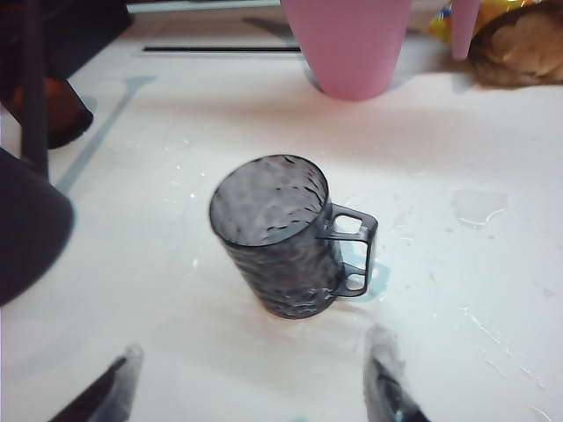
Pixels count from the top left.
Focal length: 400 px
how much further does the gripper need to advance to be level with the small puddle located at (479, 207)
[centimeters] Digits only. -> 22
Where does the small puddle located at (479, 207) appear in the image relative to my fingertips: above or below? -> above
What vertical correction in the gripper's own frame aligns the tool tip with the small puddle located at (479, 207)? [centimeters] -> down 8
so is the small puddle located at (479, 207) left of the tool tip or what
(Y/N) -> N
